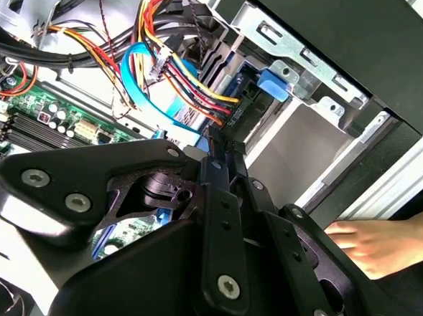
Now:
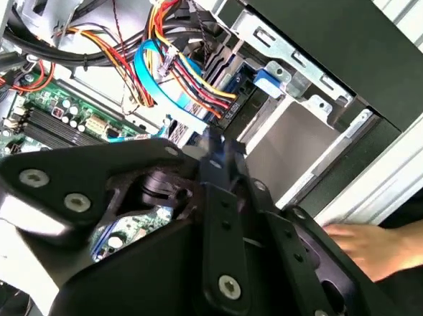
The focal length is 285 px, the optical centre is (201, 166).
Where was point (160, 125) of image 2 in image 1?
[154, 129]
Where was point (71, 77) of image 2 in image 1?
[57, 79]
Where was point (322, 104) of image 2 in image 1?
[333, 107]
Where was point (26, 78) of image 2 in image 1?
[8, 81]
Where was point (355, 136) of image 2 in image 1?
[371, 141]
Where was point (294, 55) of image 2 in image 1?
[303, 53]
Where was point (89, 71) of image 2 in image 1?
[75, 73]
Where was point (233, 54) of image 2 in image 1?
[232, 52]
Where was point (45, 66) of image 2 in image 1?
[28, 68]
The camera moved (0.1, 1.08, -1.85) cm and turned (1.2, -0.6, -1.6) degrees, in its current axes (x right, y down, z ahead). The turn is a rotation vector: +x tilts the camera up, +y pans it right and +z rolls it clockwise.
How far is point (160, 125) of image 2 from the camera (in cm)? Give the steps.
Same point in image 1: (154, 129)
Lens distortion: small
With the camera's turn undone = (154, 129) rotated by (-1.2, 0.6, 1.6) degrees = (158, 134)
Shift in y = 134 - 125 = 9 px, too small to triangulate
Depth ≈ 34.0 cm
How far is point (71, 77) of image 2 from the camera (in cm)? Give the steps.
Same point in image 1: (57, 79)
Lens distortion: small
With the camera's turn undone = (57, 79) rotated by (-1.2, 0.6, 1.6) degrees = (64, 82)
Shift in x = 64 - 71 = -7 px, too small to triangulate
Depth ≈ 30.7 cm
